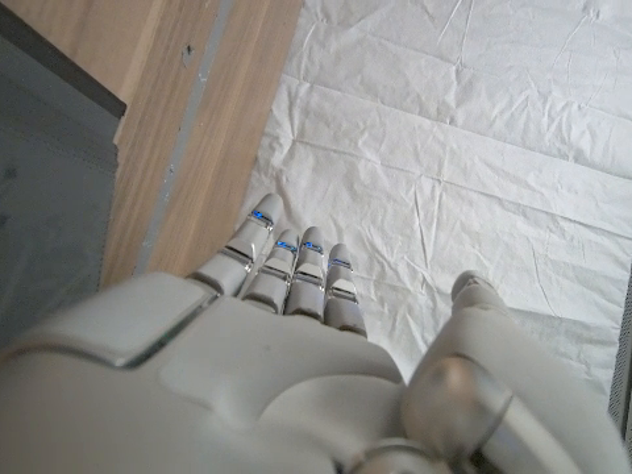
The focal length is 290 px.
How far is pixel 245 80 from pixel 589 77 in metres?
0.741

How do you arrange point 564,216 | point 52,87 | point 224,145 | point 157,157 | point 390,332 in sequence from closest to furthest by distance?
point 52,87
point 157,157
point 224,145
point 390,332
point 564,216

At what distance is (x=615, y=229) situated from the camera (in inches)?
22.34

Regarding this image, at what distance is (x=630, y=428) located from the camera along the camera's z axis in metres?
0.981

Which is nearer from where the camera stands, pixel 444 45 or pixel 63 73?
pixel 63 73

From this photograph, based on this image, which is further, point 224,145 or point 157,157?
point 224,145

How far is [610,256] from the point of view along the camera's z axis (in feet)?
1.849

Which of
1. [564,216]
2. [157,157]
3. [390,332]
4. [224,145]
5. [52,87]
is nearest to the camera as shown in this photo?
[52,87]

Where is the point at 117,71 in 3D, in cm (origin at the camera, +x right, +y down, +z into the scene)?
(-11.2, -8.7, 18.5)

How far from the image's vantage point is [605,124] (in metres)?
0.583

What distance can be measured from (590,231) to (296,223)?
2.059 ft

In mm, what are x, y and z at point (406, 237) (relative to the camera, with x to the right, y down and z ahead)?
(173, 2, 537)

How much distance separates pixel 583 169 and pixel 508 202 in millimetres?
202

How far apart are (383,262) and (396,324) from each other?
0.356 ft

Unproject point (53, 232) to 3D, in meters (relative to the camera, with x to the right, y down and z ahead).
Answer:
(-0.122, -0.002, 0.154)

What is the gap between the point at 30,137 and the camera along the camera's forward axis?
0.136m

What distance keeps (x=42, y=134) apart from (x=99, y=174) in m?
0.036

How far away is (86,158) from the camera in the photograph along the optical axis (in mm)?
164

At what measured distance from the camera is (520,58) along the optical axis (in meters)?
0.586

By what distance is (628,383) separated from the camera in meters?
1.022

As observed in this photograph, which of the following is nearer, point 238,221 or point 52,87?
point 52,87

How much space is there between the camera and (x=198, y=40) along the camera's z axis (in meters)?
0.259

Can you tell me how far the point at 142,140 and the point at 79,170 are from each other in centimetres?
7.1
